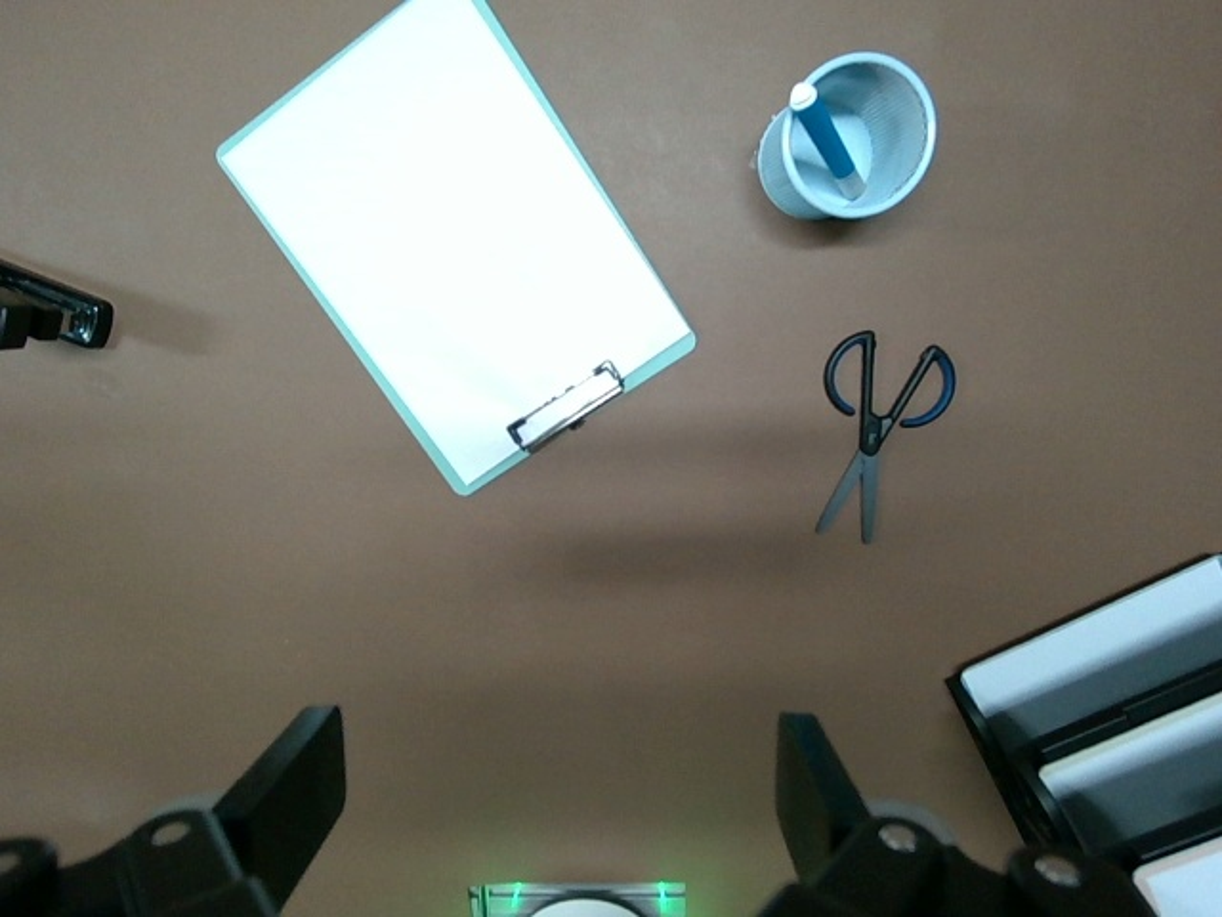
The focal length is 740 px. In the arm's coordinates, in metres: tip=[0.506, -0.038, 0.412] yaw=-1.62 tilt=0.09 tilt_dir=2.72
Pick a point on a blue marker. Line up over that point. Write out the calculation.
Blue marker: pixel (808, 106)
Where the gripper would land: (614, 430)
Error right in the picture ≈ 0.113 m
Error up in the picture ≈ 0.203 m
Picture right, in the arm's axes = (cos(yaw), sin(yaw)) = (cos(-1.62), sin(-1.62)) = (-0.049, -0.999)
Picture up, in the arm's axes = (-sin(yaw), cos(yaw)) = (0.999, -0.049)
Move = error right · picture right + error up · picture up = 0.113 · (-0.049, -0.999) + 0.203 · (0.999, -0.049) = (0.197, -0.123) m
Target = tip + move = (0.506, -0.038) + (0.197, -0.123) = (0.703, -0.161) m
Length of the move = √(0.197² + (-0.123)²) = 0.232 m
Lined up before moving (within 0.02 m)? 0.232 ≥ 0.02, so no
